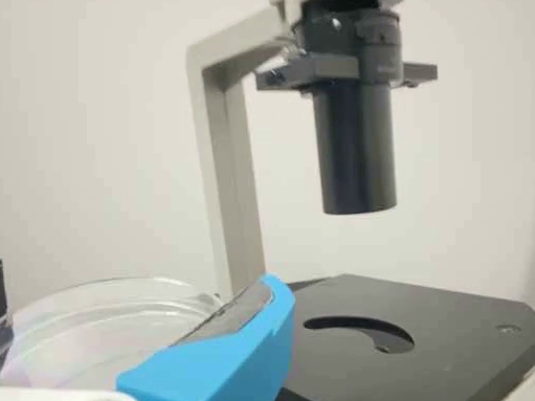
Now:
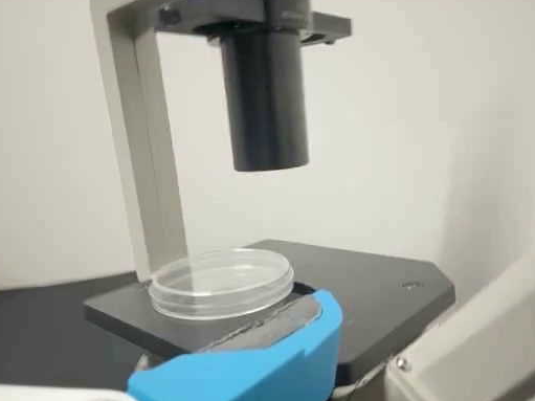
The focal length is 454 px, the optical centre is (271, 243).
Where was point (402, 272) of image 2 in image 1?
[494, 312]
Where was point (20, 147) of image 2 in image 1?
[103, 182]
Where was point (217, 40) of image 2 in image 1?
[310, 94]
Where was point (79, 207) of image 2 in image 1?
[153, 237]
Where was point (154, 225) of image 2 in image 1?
[238, 261]
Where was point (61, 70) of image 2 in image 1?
[140, 111]
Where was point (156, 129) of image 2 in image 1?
[242, 171]
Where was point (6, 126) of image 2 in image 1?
[91, 163]
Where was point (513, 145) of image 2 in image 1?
out of view
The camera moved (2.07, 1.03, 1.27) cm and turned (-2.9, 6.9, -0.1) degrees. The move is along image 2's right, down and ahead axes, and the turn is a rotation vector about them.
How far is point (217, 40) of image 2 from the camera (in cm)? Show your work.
Same point in image 1: (310, 94)
Lens distortion: small
Corrected for the turn = (310, 94) rotated by (2.9, -6.9, 0.1) degrees = (256, 69)
Disparity in x = 256 - 217 = 39 px
Pixels from centre = 256 - 271 = -15 px
Depth = (focal length × move right - pixels from centre × move ahead) / disparity = (454 × 2.07 - (-15) × 1.27) / 39 = (939.78 - (-19.05)) / 39 = 958.83 / 39 = 24.6 cm
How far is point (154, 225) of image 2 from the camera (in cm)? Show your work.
Same point in image 1: (238, 261)
Lens distortion: small
Corrected for the turn = (238, 261) rotated by (2.9, -6.9, 0.1) degrees = (182, 238)
Disparity in x = 182 - 154 = 28 px
Pixels from centre = 182 - 271 = -89 px
Depth = (focal length × move right - pixels from centre × move ahead) / disparity = (454 × 2.07 - (-89) × 1.27) / 28 = (939.78 - (-113.03)) / 28 = 1052.81 / 28 = 37.6 cm
